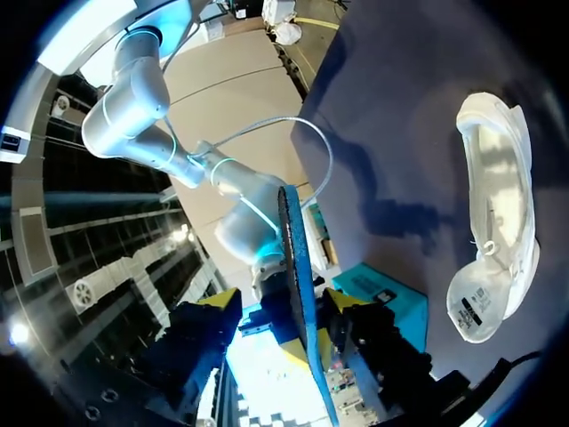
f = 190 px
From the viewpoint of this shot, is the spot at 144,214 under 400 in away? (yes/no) yes
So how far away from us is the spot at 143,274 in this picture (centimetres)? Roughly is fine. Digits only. 397
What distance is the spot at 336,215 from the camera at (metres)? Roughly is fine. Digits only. 0.77
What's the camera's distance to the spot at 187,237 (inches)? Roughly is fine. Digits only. 268
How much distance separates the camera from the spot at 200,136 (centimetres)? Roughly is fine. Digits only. 185
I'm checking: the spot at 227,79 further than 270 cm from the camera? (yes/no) no
